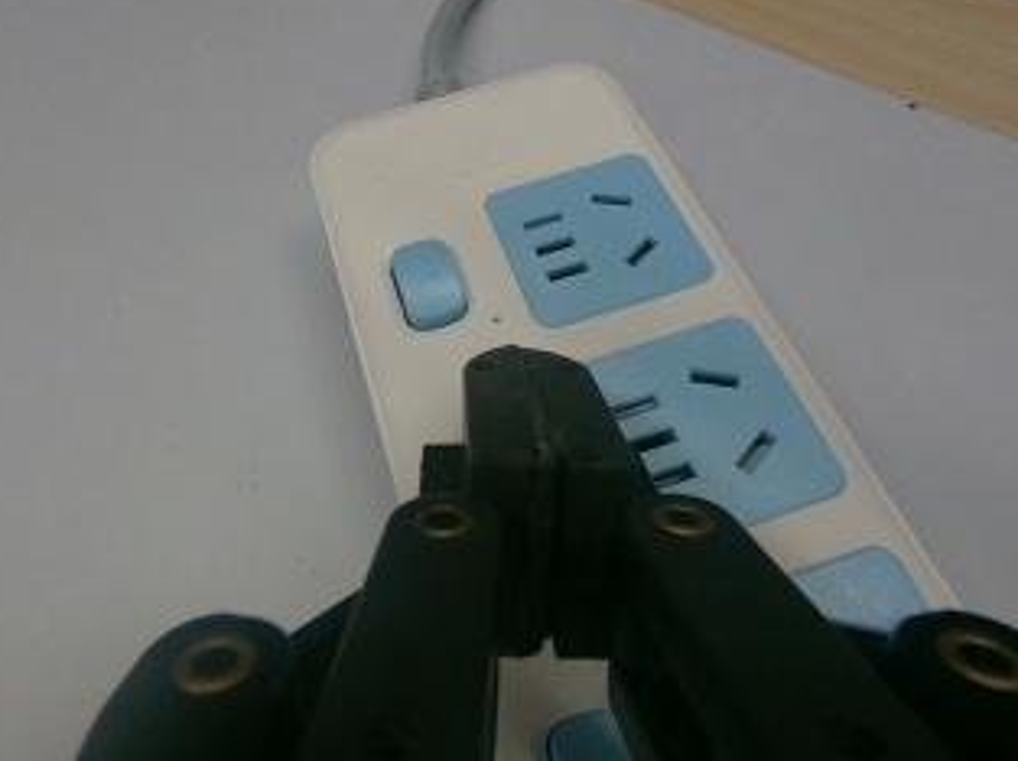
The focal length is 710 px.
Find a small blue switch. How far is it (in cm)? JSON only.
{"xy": [424, 284], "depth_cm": 12.8}
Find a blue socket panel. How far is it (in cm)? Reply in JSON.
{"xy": [600, 235], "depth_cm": 13.2}
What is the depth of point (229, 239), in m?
0.181
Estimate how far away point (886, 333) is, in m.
0.150
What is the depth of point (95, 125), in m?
0.210
